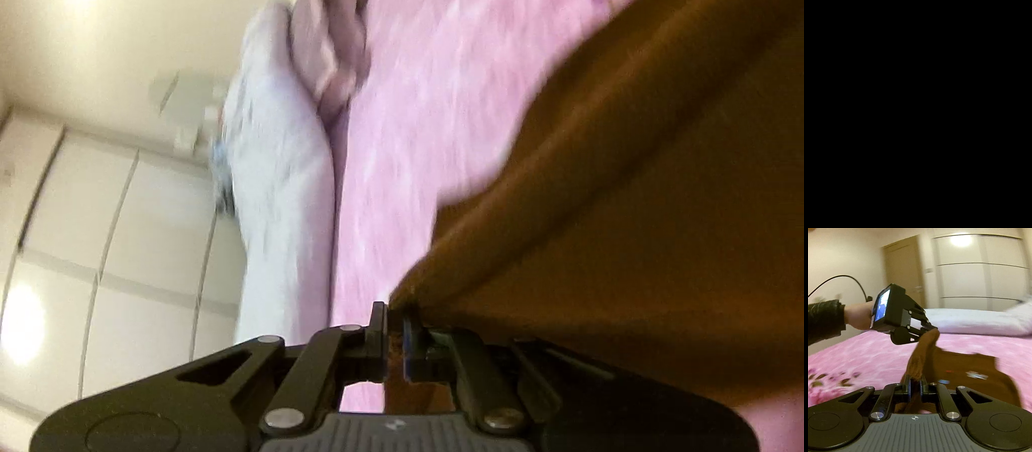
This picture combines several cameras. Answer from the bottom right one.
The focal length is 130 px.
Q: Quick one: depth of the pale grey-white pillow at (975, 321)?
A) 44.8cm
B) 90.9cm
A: B
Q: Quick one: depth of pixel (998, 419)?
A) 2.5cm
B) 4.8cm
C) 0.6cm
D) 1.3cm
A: B
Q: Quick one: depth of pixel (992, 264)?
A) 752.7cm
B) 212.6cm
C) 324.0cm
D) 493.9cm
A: B
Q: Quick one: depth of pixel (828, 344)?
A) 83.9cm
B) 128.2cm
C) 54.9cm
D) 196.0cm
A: B
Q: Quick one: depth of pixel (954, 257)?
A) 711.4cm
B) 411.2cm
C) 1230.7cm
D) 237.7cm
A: D
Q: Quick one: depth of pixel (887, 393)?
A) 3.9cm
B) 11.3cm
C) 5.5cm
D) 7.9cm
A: D
